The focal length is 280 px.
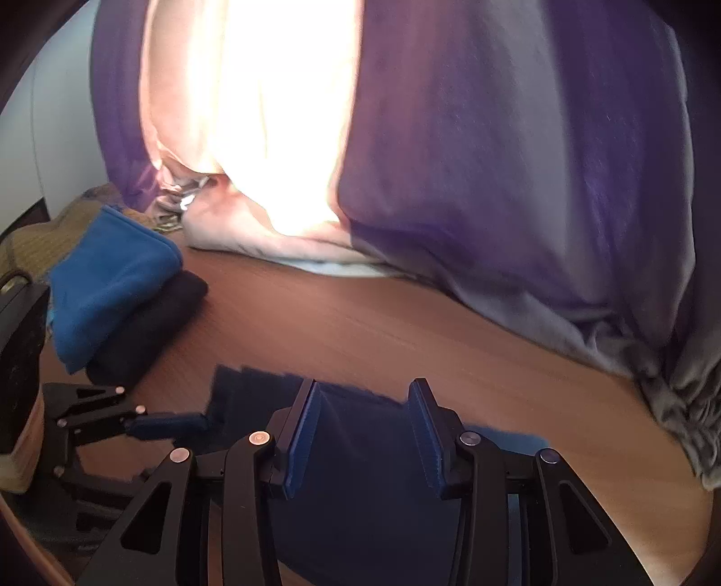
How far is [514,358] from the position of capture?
0.28m

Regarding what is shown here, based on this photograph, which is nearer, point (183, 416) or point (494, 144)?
point (183, 416)

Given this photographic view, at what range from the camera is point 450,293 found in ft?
1.19

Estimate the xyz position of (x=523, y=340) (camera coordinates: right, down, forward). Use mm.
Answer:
(198, 39, 304)

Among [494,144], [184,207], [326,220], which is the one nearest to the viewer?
[494,144]

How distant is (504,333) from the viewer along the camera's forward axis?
313mm

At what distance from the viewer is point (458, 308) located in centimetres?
34.2

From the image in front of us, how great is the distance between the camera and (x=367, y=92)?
25.0 centimetres

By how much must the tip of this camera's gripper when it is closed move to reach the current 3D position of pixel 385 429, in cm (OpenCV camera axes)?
(1.4, 5.3, 6.4)

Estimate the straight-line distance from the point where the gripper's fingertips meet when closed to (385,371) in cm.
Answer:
14.5

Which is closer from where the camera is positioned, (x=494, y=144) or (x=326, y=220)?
(x=494, y=144)

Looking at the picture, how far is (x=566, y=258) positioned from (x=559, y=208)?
2.65 inches

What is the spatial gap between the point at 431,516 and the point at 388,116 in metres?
0.35

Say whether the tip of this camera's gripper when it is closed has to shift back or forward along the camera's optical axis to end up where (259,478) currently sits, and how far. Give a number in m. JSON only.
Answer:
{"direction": "back", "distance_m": 0.070}

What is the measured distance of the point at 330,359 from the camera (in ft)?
0.91

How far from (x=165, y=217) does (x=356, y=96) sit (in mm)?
517

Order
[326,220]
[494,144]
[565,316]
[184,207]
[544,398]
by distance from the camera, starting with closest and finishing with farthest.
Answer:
1. [494,144]
2. [544,398]
3. [565,316]
4. [326,220]
5. [184,207]

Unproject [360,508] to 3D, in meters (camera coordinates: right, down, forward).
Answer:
(-0.002, 0.122, 0.139)

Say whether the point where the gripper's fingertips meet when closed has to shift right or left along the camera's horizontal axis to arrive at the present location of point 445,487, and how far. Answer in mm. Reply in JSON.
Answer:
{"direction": "right", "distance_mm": 20}

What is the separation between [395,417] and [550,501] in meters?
0.17

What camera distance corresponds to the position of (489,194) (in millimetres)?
217

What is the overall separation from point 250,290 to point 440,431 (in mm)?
329

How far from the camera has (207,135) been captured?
309 mm

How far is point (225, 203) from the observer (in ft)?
1.38

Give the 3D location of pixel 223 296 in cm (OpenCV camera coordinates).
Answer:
(-18.8, -1.7, 33.7)

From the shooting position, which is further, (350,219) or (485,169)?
(350,219)

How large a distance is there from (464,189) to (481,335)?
0.17m
